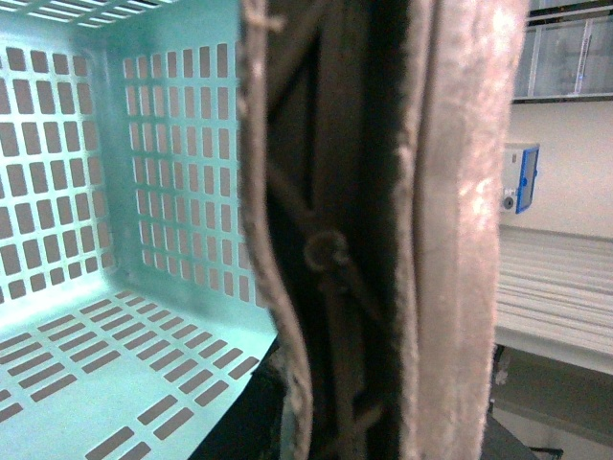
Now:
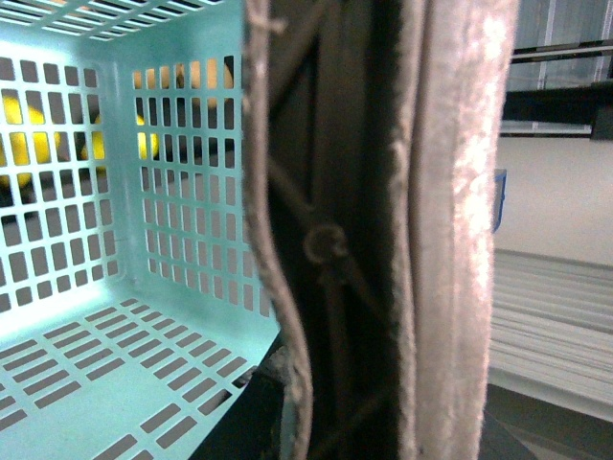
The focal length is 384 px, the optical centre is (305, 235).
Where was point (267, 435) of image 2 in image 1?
on the gripper
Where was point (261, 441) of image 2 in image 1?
on the gripper
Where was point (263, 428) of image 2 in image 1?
on the gripper
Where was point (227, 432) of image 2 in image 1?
on the gripper
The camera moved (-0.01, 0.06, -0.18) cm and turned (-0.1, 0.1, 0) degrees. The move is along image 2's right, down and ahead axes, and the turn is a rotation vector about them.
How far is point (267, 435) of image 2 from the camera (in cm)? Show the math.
Same point in image 1: it moves with the camera, so can't triangulate
Depth by eye ≈ 5.8 cm
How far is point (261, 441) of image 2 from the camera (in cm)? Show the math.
Same point in image 1: it moves with the camera, so can't triangulate
Depth by eye ≈ 5.7 cm
